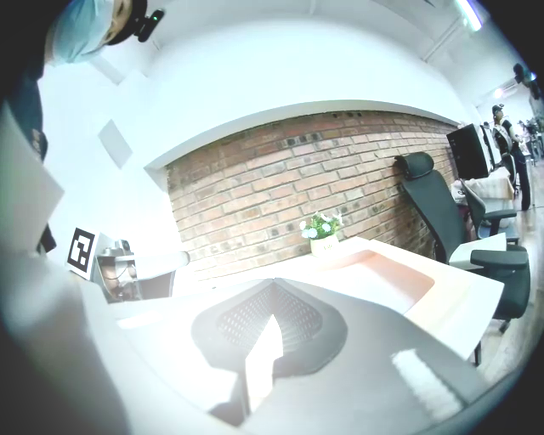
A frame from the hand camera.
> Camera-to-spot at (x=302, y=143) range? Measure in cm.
about 60 cm
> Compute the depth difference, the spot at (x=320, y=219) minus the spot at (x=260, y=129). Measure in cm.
about -8 cm
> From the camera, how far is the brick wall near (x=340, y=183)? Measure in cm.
about 60 cm
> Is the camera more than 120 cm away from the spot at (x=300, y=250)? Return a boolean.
false
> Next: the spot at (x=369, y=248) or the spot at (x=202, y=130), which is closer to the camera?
the spot at (x=369, y=248)
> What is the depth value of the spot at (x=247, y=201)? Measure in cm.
about 61 cm
